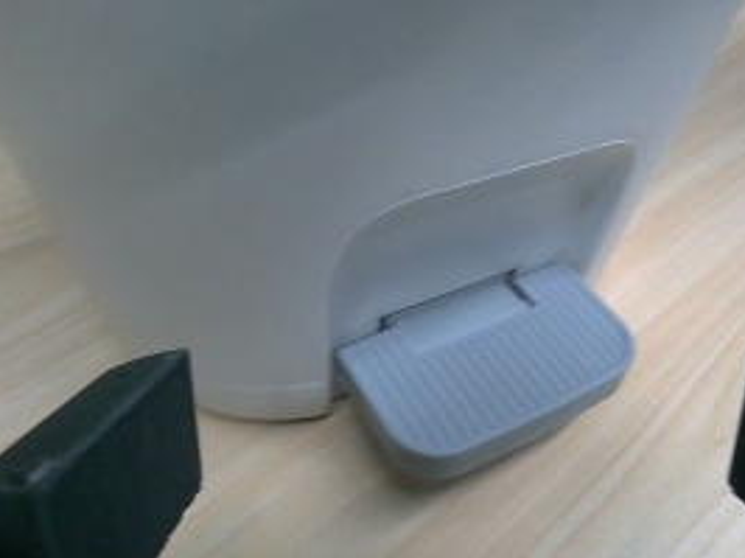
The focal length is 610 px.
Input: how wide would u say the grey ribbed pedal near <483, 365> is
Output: It's about 1.7 in across.
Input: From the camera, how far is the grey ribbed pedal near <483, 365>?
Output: About 5.8 in.
